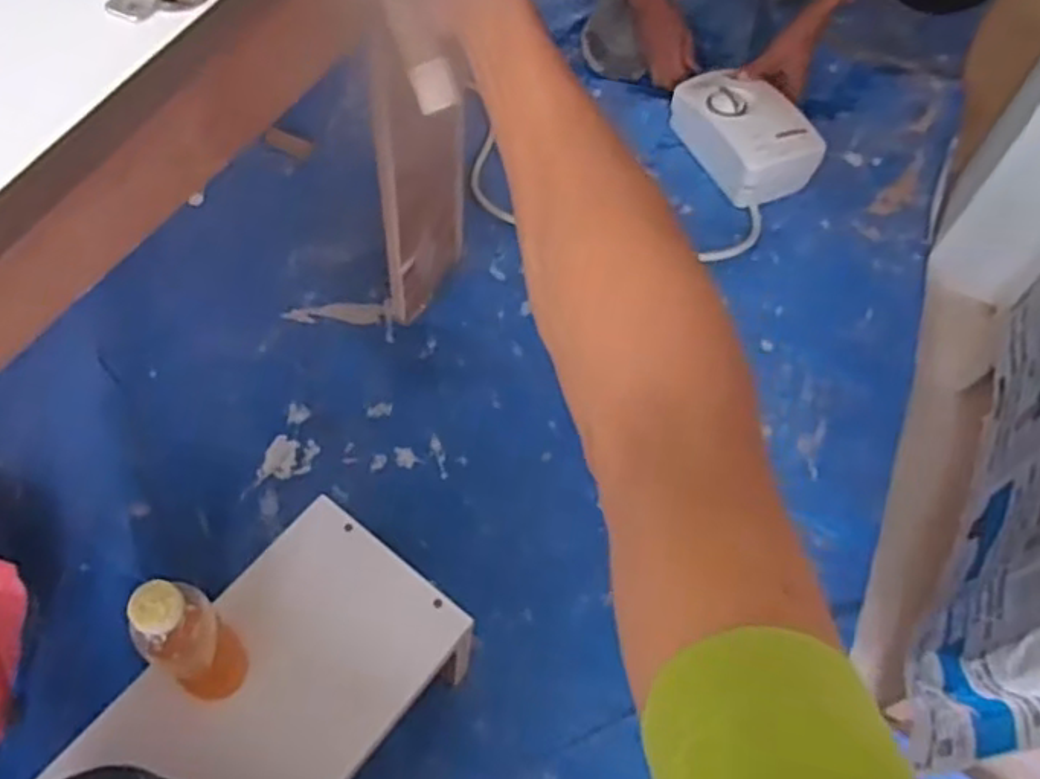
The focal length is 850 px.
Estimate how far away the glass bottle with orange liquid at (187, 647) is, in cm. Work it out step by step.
Edges: (138, 586), (235, 693)
Actual size ≈ 10.3 cm
Size in pixels = √((235 − 138)² + (693 − 586)²) = 144 px
Depth = focal length × actual size ÷ size in pixels = 850 × 10.3 ÷ 144 = 60.8 cm
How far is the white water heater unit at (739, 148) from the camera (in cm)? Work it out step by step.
Edges: (697, 75), (796, 192)
Actual size ≈ 22.2 cm
Size in pixels = √((796 − 697)² + (192 − 75)²) = 153 px
Depth = focal length × actual size ÷ size in pixels = 850 × 22.2 ÷ 153 = 123.3 cm
